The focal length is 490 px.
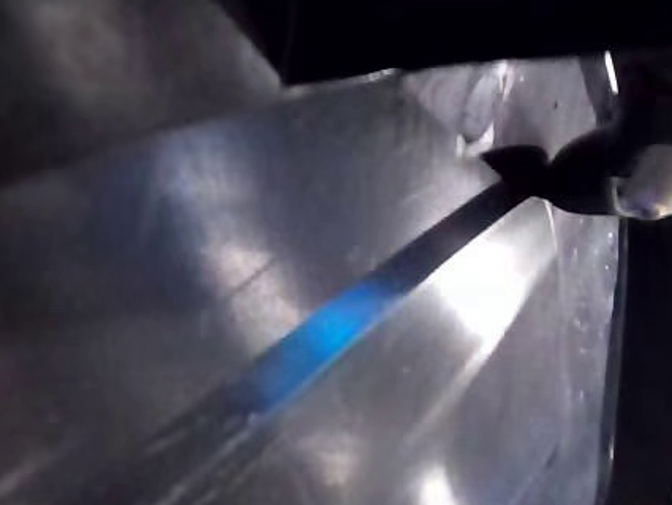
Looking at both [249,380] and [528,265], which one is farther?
[528,265]

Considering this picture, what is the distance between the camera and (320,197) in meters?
0.067

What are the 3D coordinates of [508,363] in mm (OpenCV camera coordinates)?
(40, 26, 112)

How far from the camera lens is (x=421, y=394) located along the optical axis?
92 millimetres

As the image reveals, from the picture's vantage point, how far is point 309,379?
73mm

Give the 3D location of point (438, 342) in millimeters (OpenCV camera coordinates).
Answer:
(20, 17, 92)

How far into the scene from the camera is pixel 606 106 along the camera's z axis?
11.2 cm

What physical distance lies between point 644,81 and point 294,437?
2.52 inches

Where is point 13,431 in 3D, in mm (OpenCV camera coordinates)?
(-31, 18, 50)

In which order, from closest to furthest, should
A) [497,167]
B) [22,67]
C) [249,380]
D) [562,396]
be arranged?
[22,67], [249,380], [497,167], [562,396]

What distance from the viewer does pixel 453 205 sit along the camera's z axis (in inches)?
3.40

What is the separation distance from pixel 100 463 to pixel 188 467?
11 mm

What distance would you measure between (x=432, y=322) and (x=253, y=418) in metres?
0.038

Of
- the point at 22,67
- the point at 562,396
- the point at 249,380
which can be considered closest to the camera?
the point at 22,67

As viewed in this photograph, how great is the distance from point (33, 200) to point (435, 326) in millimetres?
66

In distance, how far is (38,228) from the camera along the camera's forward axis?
4.7 centimetres

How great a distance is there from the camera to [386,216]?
0.076m

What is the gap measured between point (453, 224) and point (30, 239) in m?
0.063

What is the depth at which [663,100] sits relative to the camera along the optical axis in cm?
5.2

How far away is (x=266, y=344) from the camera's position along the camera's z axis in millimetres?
66

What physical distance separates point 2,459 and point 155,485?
0.017 m

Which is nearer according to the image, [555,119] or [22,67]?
[22,67]
